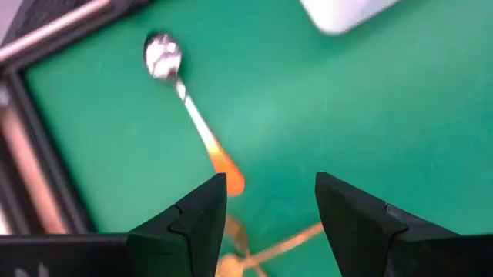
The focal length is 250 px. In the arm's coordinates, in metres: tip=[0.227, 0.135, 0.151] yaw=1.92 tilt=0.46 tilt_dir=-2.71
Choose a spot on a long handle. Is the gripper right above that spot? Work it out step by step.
Long handle: at (225, 166)
Where the gripper would land: (265, 175)
Error right in the picture ≈ -0.043 m
Error up in the picture ≈ 0.009 m
Picture right, in the arm's axes = (cos(yaw), sin(yaw)) = (cos(1.92), sin(1.92)) = (-0.342, 0.940)
Picture up, in the arm's axes = (-sin(yaw), cos(yaw)) = (-0.940, -0.342)
Move = error right × picture right + error up × picture up = -0.043 × (-0.342, 0.940) + 0.009 × (-0.940, -0.342) = (0.006, -0.043) m
Target = tip + move = (0.227, 0.135) + (0.006, -0.043) = (0.233, 0.092) m
Distance to move = √(0.006² + (-0.043)²) = 0.043 m
Lined up (within 0.02 m)? 0.043 ≥ 0.02, so no
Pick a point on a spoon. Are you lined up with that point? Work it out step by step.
Spoon: at (162, 48)
Where the gripper would land: (265, 175)
Error right in the picture ≈ -0.112 m
Error up in the picture ≈ 0.140 m
Picture right, in the arm's axes = (cos(yaw), sin(yaw)) = (cos(1.92), sin(1.92)) = (-0.342, 0.940)
Picture up, in the arm's axes = (-sin(yaw), cos(yaw)) = (-0.940, -0.342)
Move = error right × picture right + error up × picture up = -0.112 × (-0.342, 0.940) + 0.140 × (-0.940, -0.342) = (-0.093, -0.153) m
Target = tip + move = (0.227, 0.135) + (-0.093, -0.153) = (0.134, -0.018) m
Distance to move = √((-0.093)² + (-0.153)²) = 0.179 m
Lined up (within 0.02 m)? 0.179 ≥ 0.02, so no
